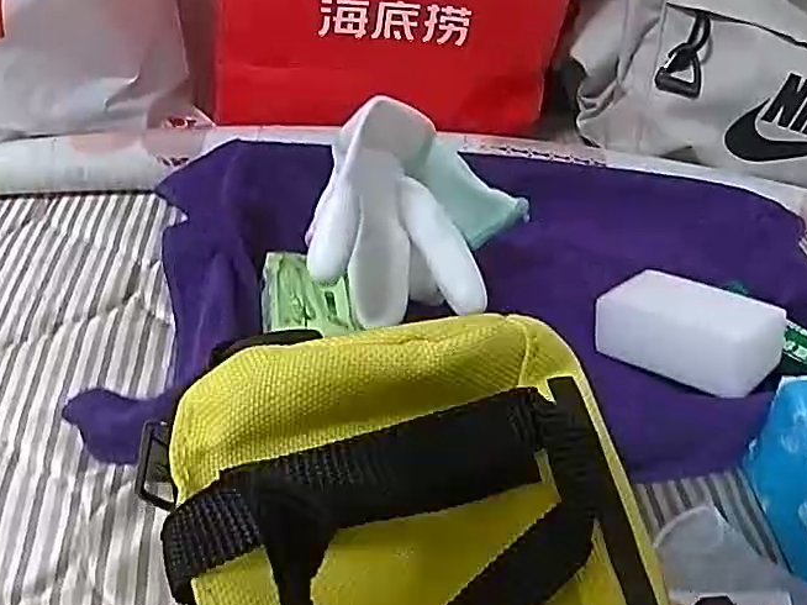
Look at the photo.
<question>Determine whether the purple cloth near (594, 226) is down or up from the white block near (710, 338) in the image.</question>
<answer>Up.</answer>
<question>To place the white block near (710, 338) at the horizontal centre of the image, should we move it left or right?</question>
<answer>Left.</answer>
